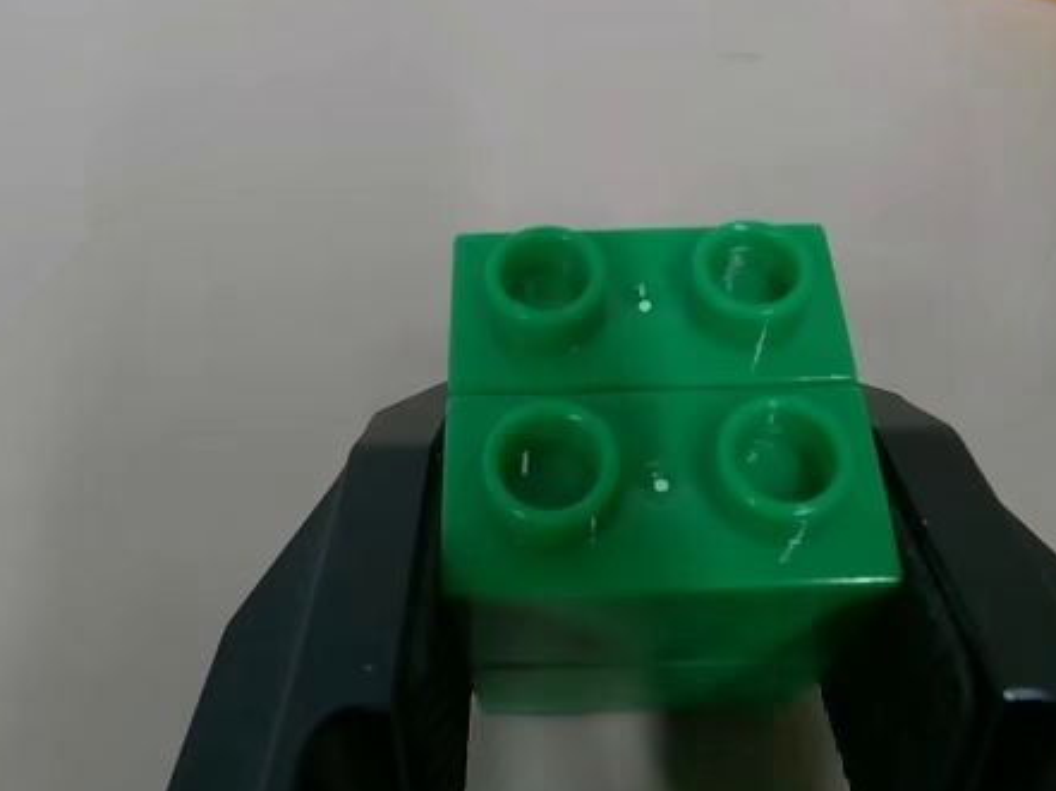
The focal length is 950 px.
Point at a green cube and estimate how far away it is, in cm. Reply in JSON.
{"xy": [669, 535], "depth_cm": 6.8}
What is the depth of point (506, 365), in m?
0.077
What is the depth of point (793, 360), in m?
0.076
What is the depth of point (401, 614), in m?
0.061
